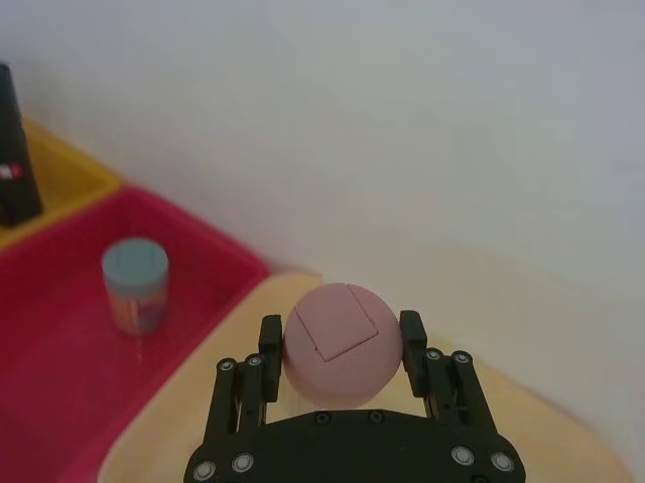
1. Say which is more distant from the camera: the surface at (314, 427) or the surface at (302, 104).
Farther: the surface at (302, 104)
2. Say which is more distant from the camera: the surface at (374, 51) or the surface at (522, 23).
Farther: the surface at (374, 51)
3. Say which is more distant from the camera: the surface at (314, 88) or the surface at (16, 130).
Farther: the surface at (16, 130)
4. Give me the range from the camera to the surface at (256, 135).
31.6 cm from the camera.
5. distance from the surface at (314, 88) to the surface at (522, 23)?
Approximately 13.0 cm.
